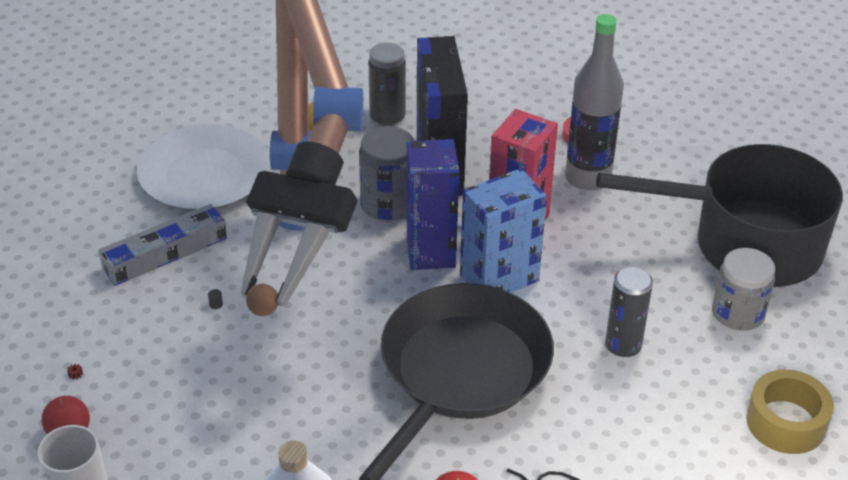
distance from camera to the pot at [761, 200] (m)	2.2
closer to camera (pixel [475, 143] vs the pan at [461, 357])	pan at [461, 357]
depth of the jar at [387, 83] (m)	2.3
the cap at [215, 299] distance from lens (m)	2.0
dist the pot at [761, 200] to the cap at [215, 299] (m)	0.9
additional distance pixel [242, 155] beyond pixel [479, 459] (m)	0.4
measured depth of pixel [496, 277] (m)	2.0
Euclidean distance the jar at [387, 83] to pixel [13, 192] (m)	0.6
